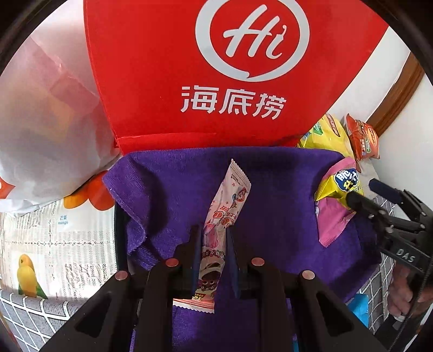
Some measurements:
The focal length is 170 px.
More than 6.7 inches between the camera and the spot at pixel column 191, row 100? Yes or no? No.
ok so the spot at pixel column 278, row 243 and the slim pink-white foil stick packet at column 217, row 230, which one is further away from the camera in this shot The farther one is the spot at pixel column 278, row 243.
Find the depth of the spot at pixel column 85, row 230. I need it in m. That's 0.137 meters.
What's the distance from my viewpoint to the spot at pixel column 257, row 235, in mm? 166 millimeters or so.
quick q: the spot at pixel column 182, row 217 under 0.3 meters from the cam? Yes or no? Yes.
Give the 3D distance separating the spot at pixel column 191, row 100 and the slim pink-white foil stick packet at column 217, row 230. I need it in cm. That's roughly 10.1 centimeters.
